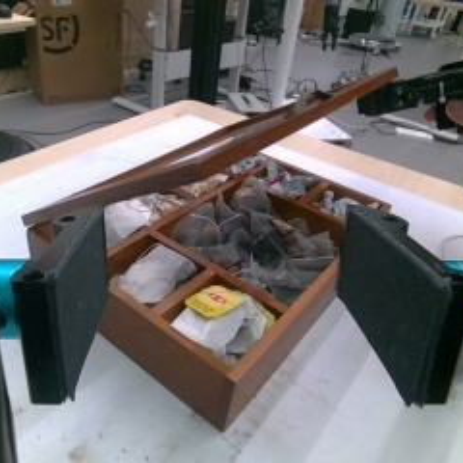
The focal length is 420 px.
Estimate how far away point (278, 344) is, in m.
0.262
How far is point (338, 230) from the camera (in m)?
0.356
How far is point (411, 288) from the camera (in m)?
0.079
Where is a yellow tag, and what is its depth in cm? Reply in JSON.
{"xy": [217, 299], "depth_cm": 26.7}
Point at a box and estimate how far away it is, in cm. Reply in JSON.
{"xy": [74, 37], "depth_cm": 241.6}
